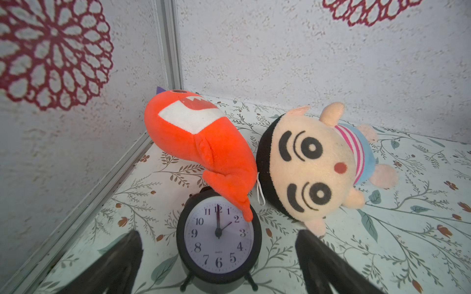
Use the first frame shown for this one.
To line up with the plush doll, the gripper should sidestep right.
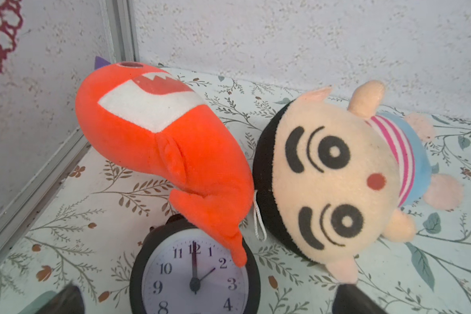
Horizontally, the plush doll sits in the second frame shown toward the right.
